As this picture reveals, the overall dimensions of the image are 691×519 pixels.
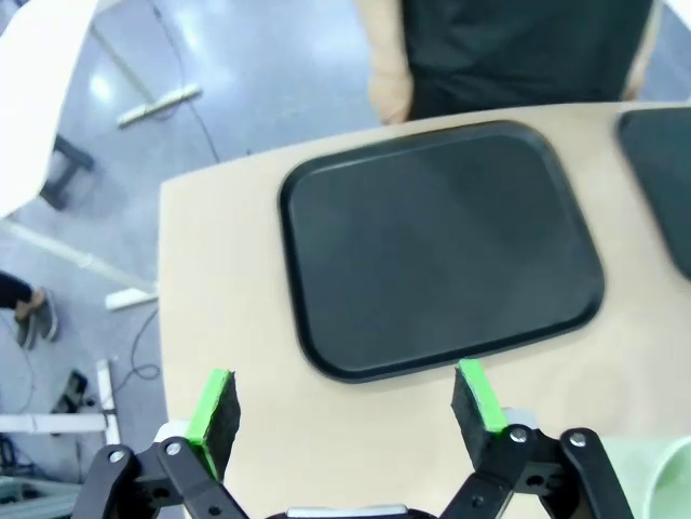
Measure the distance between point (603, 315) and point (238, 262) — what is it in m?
0.42

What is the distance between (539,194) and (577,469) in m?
0.41

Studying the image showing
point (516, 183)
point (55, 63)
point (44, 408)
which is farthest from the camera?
point (44, 408)

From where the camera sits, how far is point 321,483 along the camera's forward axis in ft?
1.15

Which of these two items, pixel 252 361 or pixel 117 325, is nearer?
pixel 252 361

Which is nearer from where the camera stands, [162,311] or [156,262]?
[162,311]

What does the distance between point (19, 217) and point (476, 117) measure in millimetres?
2315

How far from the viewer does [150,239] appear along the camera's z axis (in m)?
1.46

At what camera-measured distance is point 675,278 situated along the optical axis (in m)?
0.36

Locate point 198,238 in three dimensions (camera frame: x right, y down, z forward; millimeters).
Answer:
(-178, -33, 453)

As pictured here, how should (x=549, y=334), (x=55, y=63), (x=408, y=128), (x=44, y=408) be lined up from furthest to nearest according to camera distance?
1. (x=44, y=408)
2. (x=55, y=63)
3. (x=408, y=128)
4. (x=549, y=334)

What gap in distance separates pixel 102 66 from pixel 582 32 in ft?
8.60

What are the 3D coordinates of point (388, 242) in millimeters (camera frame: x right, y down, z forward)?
(47, -25, 419)

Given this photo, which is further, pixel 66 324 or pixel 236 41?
pixel 236 41

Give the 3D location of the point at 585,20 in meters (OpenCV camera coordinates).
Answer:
(0.288, -0.293, 0.335)

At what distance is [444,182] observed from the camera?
0.43 metres

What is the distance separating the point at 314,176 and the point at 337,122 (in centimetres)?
115.8

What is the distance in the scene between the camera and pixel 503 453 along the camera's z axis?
8.4cm

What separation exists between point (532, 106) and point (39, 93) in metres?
1.00

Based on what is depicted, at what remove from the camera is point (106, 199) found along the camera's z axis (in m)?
1.57

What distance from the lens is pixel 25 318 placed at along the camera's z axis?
1363 mm

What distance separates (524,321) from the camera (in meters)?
0.38

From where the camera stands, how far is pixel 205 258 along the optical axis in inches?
17.41
